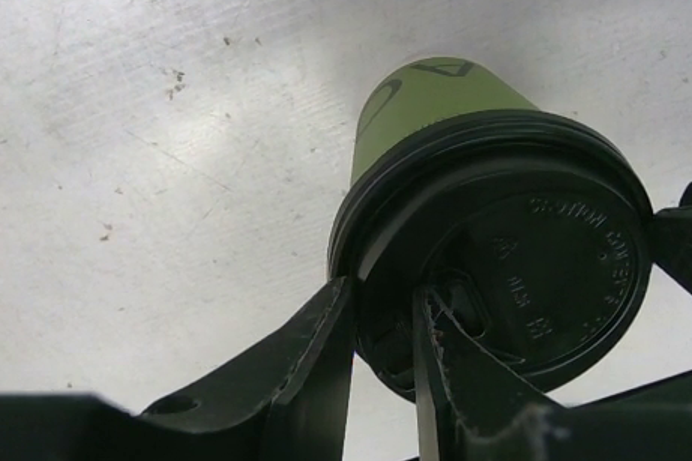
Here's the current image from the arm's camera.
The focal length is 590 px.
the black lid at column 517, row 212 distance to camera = 14 cm
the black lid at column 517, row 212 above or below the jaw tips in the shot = above
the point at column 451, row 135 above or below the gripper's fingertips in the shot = above
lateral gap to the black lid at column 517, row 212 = 3 cm to the right
